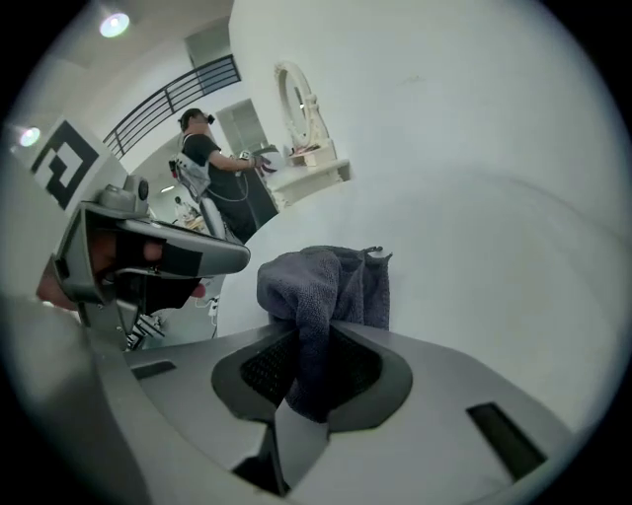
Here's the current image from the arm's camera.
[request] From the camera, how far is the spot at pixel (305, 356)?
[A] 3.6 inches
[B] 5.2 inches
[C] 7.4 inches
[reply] A
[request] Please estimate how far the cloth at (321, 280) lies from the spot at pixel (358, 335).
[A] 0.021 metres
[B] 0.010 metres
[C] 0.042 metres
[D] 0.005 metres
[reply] C
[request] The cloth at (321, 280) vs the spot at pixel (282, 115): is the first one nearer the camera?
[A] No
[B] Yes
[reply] B
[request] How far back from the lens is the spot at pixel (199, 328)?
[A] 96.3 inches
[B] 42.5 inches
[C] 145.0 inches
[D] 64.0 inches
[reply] B
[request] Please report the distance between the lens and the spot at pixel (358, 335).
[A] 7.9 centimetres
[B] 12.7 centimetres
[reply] A
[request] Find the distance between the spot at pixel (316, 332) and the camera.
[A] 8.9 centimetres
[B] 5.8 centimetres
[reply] A
